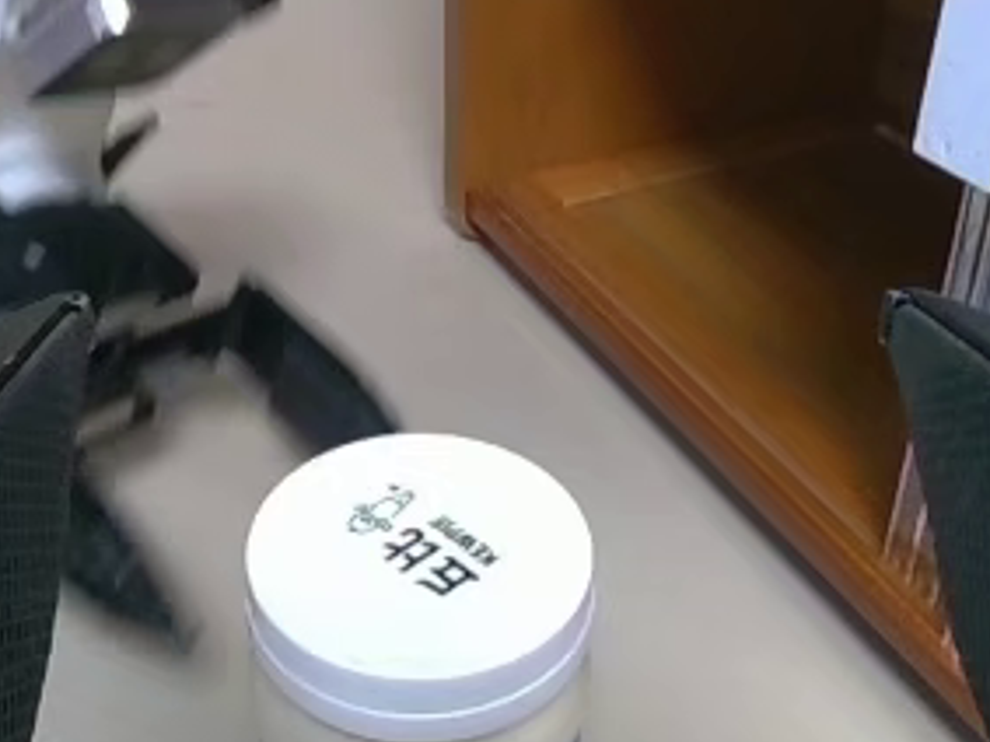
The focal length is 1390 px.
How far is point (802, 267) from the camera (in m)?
0.411
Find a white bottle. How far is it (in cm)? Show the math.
Location: (421, 603)
Edges: (258, 702), (583, 682)
Size in the image = √((583 − 258)² + (702 − 682)²) = 326 px
Actual size ≈ 4.9 cm
Depth = focal length × actual size ÷ size in the image = 1390 × 4.9 ÷ 326 = 20.9 cm
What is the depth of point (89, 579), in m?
0.290
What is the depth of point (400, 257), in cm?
46.4
